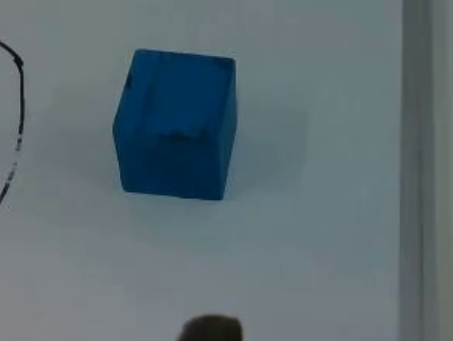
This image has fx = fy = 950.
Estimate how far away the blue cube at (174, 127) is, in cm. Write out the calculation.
Real span ~ 6.9 cm
Edge pixels: (167, 196), (182, 53)
Span in pixels = sqrt((182 - 167)**2 + (196 - 53)**2) = 144 px
Depth = focal length * real span / span in pixels = 950 * 6.9 / 144 = 45.5 cm
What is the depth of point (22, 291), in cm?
42.7
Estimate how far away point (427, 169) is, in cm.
47.3
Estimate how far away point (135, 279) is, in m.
0.431
